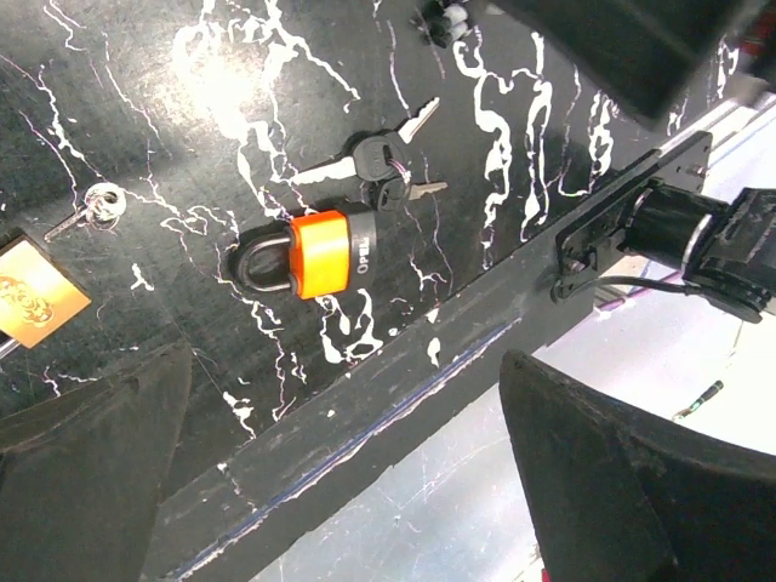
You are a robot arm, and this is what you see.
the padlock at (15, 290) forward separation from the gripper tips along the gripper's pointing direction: 5 cm
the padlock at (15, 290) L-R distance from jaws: 12 cm to the left
